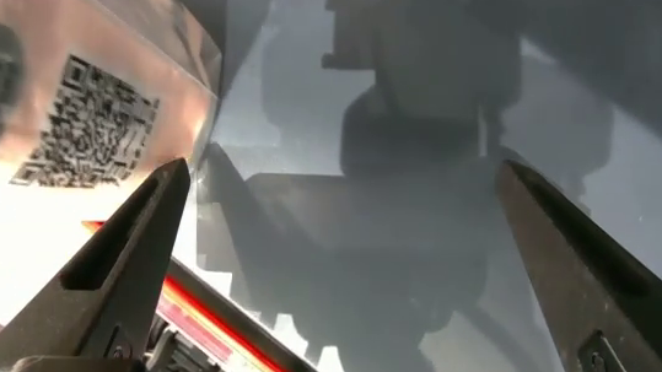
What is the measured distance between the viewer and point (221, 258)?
0.147 metres

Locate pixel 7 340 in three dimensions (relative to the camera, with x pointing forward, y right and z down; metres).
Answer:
(0.063, -0.053, 0.026)

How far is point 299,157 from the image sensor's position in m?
0.144

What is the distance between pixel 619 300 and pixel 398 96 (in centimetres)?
8.8

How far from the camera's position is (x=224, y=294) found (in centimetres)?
14.7

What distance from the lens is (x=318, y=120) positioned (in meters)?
0.143

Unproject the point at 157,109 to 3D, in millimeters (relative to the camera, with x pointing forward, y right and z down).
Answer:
(113, -50, -22)

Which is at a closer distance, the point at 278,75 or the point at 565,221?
the point at 565,221

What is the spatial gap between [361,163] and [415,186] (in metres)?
0.020

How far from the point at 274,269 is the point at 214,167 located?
0.044 m

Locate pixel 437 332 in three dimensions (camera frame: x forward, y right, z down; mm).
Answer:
(143, 37, 52)

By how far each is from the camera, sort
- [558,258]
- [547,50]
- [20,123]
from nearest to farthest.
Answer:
[20,123] < [558,258] < [547,50]

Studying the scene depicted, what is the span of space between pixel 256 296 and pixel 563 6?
0.479ft

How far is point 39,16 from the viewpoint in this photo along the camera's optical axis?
67mm

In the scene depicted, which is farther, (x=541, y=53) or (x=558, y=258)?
(x=541, y=53)

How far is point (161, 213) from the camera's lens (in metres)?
0.102

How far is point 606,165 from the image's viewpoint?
0.458 ft

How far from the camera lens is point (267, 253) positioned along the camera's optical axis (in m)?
0.145

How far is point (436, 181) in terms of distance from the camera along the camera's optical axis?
141 millimetres

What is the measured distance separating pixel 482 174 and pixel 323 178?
55 mm

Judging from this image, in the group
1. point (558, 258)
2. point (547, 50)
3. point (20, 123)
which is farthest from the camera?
point (547, 50)

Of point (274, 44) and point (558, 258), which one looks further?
point (274, 44)

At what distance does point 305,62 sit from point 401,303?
92mm
